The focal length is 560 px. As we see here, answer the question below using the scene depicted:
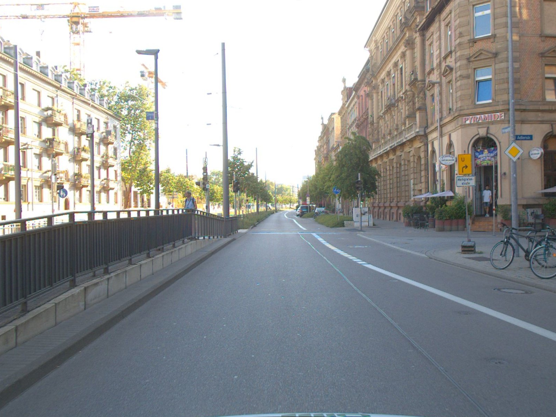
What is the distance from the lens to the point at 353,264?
1469 centimetres

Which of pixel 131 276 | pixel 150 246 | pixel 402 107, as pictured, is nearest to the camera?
pixel 131 276

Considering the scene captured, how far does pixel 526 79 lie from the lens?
29.9 m

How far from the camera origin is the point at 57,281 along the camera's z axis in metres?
6.98

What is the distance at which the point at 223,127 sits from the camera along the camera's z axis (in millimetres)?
30032

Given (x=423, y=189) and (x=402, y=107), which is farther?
(x=402, y=107)

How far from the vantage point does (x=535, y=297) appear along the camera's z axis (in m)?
9.59

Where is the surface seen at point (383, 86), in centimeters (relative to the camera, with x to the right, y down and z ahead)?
(1074, -1189, 5693)

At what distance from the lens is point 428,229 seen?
1260 inches

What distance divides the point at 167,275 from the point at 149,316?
3.70 meters

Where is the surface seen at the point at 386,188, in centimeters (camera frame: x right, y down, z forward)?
(1095, -190, 5603)

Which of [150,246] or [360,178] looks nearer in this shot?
[150,246]

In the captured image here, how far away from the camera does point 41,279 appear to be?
21.4 ft

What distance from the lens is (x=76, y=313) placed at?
7.26m

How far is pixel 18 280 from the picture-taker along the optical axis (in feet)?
19.5

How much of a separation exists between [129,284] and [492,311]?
19.5 feet

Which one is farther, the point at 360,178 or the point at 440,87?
the point at 360,178

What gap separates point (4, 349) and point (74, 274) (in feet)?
7.64

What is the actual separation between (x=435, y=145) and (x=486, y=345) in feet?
106

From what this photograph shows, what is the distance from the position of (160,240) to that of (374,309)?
6206mm

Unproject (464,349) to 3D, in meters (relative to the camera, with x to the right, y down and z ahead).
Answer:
(2.06, 1.48, 6.16)

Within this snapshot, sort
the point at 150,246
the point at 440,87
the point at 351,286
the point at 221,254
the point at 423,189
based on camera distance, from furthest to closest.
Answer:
the point at 423,189, the point at 440,87, the point at 221,254, the point at 150,246, the point at 351,286

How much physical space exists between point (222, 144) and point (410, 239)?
11414mm
